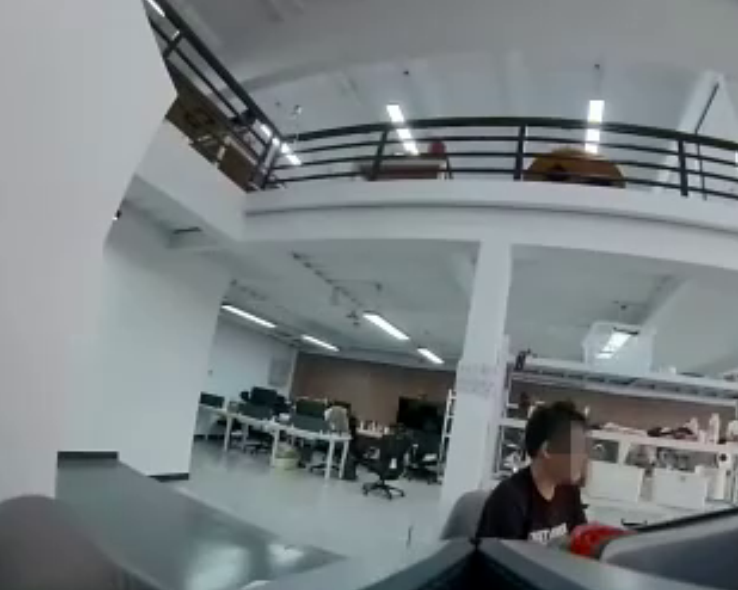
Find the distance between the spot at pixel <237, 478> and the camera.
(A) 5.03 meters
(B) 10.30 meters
(A) 5.03 meters
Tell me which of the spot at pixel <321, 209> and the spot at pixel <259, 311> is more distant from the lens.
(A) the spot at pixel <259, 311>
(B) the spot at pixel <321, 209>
(A) the spot at pixel <259, 311>
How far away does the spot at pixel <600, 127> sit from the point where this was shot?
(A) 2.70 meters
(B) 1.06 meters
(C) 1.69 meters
(A) 2.70 meters
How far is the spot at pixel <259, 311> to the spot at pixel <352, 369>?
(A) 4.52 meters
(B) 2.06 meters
(B) 2.06 meters
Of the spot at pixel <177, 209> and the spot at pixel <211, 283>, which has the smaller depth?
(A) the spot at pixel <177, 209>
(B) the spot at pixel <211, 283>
(A) the spot at pixel <177, 209>
